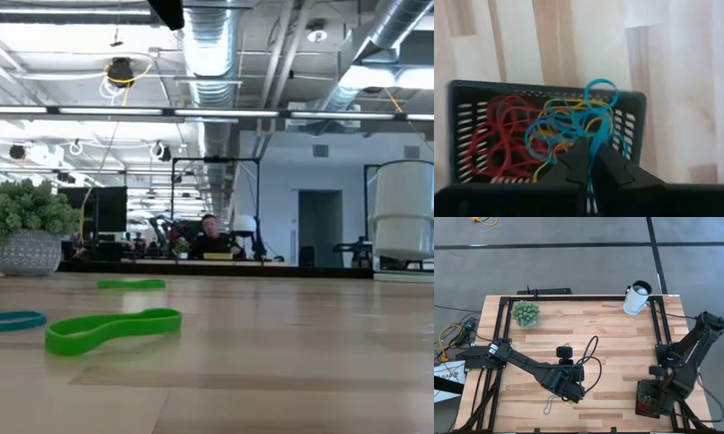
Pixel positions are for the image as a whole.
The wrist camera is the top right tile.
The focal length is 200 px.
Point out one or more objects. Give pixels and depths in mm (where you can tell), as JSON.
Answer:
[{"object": "black bin", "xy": [484, 108], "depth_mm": 189}, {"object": "blue band", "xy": [600, 111]}]

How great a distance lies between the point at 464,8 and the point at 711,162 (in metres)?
0.310

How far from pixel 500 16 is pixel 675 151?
23.4 centimetres

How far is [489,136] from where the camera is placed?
0.194 m

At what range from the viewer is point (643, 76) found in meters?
0.208

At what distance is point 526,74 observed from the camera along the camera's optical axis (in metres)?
0.202

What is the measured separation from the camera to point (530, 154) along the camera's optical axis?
0.654 ft

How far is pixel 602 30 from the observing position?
200 mm

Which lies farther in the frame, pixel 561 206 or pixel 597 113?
pixel 597 113

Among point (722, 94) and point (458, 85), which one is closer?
point (458, 85)

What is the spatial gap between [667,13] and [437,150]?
0.929 feet

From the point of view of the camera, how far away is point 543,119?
0.644ft

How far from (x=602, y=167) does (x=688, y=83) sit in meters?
0.179

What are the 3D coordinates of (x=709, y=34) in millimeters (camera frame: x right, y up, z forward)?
(133, 76, 206)

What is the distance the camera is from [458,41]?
0.637ft

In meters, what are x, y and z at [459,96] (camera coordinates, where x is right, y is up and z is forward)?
(-0.097, 0.010, 0.154)

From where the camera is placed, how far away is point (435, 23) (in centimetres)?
19.1

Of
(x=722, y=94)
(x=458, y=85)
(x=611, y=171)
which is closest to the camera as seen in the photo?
(x=611, y=171)
